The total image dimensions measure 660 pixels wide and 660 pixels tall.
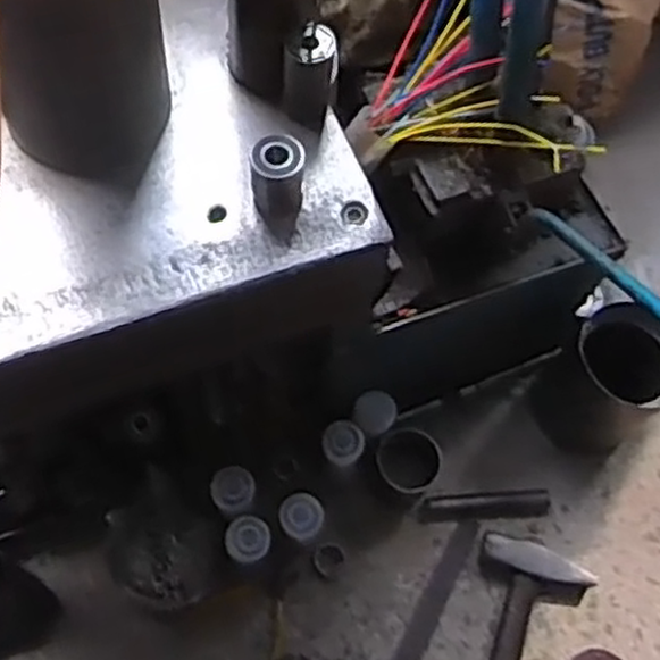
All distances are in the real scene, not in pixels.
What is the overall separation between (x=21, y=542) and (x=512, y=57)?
695 millimetres

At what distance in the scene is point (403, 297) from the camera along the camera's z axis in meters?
0.801

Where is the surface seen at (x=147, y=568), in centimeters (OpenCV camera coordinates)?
(-19.4, 24.9, 89.6)

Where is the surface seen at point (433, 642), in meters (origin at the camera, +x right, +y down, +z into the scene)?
(0.107, 0.330, 0.940)

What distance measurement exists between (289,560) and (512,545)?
0.242m

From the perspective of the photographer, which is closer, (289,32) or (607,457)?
(289,32)

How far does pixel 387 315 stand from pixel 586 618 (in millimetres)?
421

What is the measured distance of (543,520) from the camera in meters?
0.994

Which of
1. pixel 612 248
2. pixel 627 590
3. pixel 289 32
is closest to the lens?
pixel 289 32

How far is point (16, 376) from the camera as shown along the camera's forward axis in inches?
33.93

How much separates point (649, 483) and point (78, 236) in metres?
0.733

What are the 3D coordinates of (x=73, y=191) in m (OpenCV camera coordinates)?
(-0.197, -0.106, 0.628)

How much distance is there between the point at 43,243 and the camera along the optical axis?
1.999 feet

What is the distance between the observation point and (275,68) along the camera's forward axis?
2.095 feet

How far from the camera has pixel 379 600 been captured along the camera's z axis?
94.8 cm

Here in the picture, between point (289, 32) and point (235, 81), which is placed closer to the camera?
point (289, 32)

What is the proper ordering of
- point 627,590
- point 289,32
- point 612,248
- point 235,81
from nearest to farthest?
point 289,32, point 235,81, point 612,248, point 627,590

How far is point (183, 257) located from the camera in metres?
0.609

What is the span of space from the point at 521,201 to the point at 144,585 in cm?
54.5

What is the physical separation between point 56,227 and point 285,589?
0.502 meters

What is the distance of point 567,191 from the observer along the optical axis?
847mm

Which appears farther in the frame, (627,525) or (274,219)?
(627,525)

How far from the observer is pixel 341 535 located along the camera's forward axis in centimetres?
95.5
